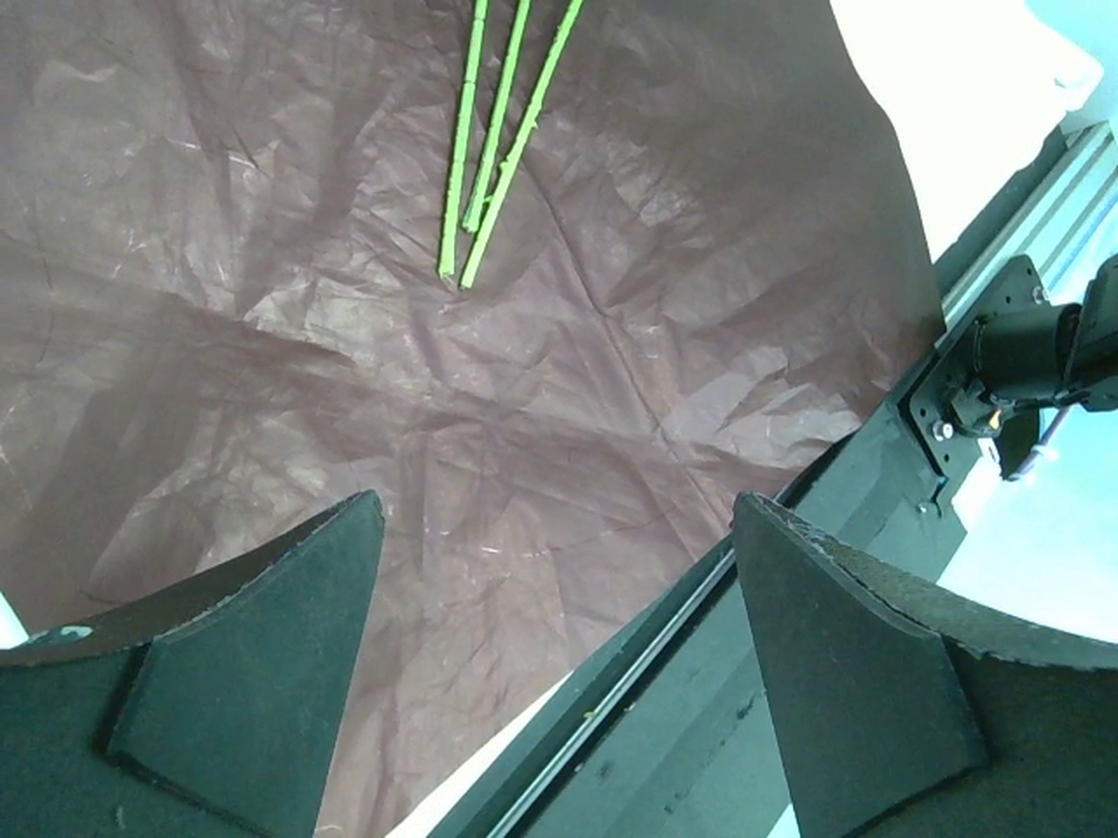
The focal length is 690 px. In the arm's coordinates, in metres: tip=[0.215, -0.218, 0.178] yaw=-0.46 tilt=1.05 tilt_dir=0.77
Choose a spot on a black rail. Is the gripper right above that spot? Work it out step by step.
Black rail: pixel (699, 702)
Spot straight below the gripper: (369, 492)
Offset right in the picture ≈ 0.180 m
Offset up in the picture ≈ -0.117 m
Picture right, in the arm's axes = (cos(yaw), sin(yaw)) = (cos(-0.46), sin(-0.46)) = (0.896, -0.444)
Picture up, in the arm's axes = (-sin(yaw), cos(yaw)) = (0.444, 0.896)
Move = offset right × picture right + offset up × picture up = 0.180 × (0.896, -0.444) + (-0.117) × (0.444, 0.896) = (0.109, -0.185) m
New position = tip + move = (0.215, -0.218) + (0.109, -0.185) = (0.324, -0.403) m
Distance to move = √(0.109² + (-0.185)²) = 0.215 m
Lined up (within 0.02 m)? 0.215 ≥ 0.02, so no
